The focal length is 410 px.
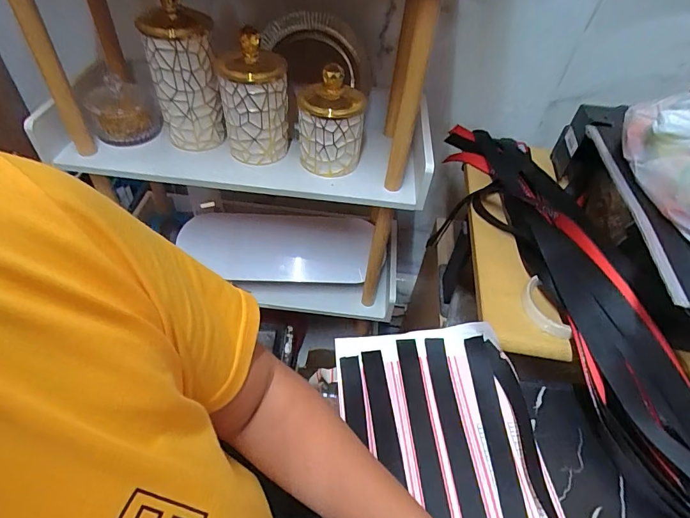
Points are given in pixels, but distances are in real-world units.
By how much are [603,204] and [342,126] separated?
442mm

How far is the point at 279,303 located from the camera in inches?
34.46

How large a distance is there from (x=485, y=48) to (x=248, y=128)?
0.460 meters

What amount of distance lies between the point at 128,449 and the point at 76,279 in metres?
0.079

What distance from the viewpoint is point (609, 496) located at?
16.28 inches

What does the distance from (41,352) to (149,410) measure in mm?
58

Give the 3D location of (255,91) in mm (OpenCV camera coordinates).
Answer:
(-135, -251, 621)

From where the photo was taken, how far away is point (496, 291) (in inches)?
21.01

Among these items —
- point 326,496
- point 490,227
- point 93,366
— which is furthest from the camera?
point 490,227

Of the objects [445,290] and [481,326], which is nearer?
[481,326]

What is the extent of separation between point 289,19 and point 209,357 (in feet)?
2.520

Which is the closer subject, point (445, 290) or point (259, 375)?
point (259, 375)

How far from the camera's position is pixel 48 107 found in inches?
25.37

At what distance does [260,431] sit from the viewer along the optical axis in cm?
34.5

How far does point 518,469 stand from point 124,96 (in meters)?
0.797

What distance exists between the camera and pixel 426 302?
110.2cm

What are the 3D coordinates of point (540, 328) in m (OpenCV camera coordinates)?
(0.233, 0.082, 0.491)

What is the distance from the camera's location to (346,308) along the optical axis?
877 mm

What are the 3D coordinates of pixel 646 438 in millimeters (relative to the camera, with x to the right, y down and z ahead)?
(319, 189, 436)

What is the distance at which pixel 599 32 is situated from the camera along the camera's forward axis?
0.769 meters

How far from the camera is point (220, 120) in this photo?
71.3 centimetres

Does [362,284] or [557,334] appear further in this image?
[362,284]

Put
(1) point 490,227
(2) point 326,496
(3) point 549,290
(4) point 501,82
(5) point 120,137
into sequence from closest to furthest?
(2) point 326,496, (3) point 549,290, (1) point 490,227, (5) point 120,137, (4) point 501,82
